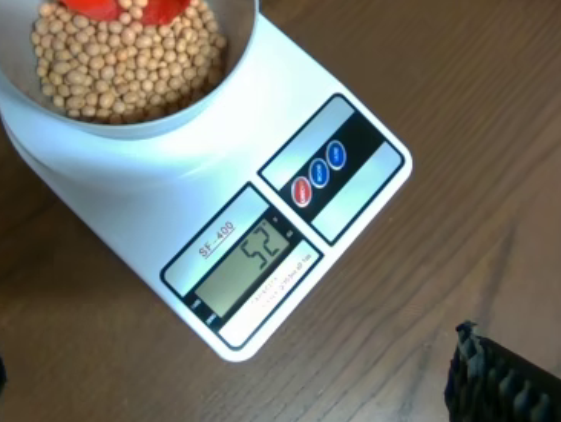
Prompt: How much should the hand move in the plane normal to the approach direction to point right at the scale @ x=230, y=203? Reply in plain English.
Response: To line the gripper up with the scale @ x=230, y=203 in its own frame, it should move 0.1 centimetres to the right and 4.9 centimetres down.

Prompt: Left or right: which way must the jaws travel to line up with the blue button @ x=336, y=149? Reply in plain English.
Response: Right.

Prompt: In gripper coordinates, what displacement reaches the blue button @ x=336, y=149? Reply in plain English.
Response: Shift 5.8 centimetres to the right, 3.0 centimetres down and 18.4 centimetres forward.

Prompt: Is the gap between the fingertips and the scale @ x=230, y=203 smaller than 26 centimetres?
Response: yes

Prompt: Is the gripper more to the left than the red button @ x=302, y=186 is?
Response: yes

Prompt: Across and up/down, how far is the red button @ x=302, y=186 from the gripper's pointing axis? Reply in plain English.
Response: The alignment correction needed for the red button @ x=302, y=186 in the tool frame is 3.9 centimetres to the right and 4.5 centimetres down.

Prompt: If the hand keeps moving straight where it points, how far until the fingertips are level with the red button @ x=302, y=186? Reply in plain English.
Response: 16.9 centimetres ahead.

